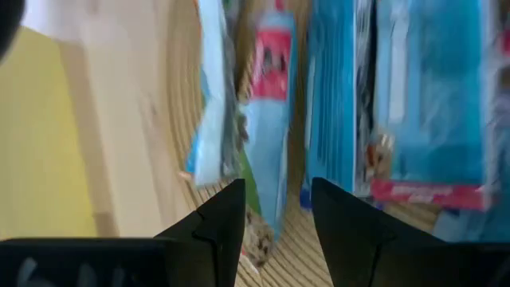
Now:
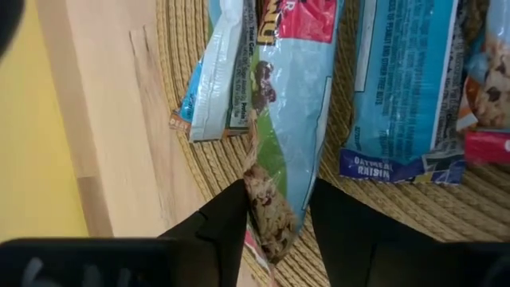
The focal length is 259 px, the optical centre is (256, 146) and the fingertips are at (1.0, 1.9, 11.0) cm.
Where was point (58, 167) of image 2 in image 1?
[80, 205]
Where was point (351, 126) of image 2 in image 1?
[303, 173]
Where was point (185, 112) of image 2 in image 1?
[189, 166]
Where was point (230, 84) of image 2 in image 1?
[221, 145]
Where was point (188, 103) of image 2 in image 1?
[191, 159]
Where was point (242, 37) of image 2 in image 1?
[227, 110]
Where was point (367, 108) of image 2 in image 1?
[312, 160]
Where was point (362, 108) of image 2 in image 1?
[309, 160]
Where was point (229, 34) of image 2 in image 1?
[217, 110]
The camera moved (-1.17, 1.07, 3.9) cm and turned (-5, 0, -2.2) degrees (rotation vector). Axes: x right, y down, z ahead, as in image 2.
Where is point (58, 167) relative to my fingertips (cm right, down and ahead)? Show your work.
Same point in image 1: (80, 205)
Lens distortion: small
Without the rotation = (80, 205) rotated by (5, 0, 2.2) degrees = (81, 175)
Disparity in x = 81 - 58 = 23 px
Pixels from centre = 81 - 256 = -175 px
Depth = (focal length * move right - pixels from centre * move ahead) / disparity = (259 * (-1.17) - (-175) * 3.9) / 23 = (-303.03 - (-682.5)) / 23 = 379.47 / 23 = 16.5 cm
Right of the camera ~ -12.8 cm
Down from the camera ~ 1.4 cm
Offset = (right, down, depth) - fingertips = (-12.8, 1.4, 16.5) - (1.0, 1.9, 11.0) = (-13.8, -0.5, 5.5) cm
Between the fingers? no
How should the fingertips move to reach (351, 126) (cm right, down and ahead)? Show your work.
Same point in image 1: (303, 173)
Lens distortion: small
Without the rotation = (303, 173) rotated by (5, 0, 2.2) degrees = (302, 152)
Disparity in x = 302 - 351 = -49 px
Pixels from centre = 302 - 256 = 46 px
Depth = (focal length * move right - pixels from centre * move ahead) / disparity = (259 * (-1.17) - 46 * 3.9) / (-49) = (-303.03 - 179.4) / (-49) = -482.43 / (-49) = 9.8 cm
Right of the camera = (x - centre x) * depth / focal length = (351 - 256) * 9.8 / 259 = 3.6 cm
Down from the camera = (y - centre y) * depth / focal length = (126 - 146) * 9.8 / 259 = -0.8 cm
Offset = (right, down, depth) - fingertips = (3.6, -0.8, 9.8) - (1.0, 1.9, 11.0) = (2.6, -2.7, -1.2) cm
Between the fingers? no
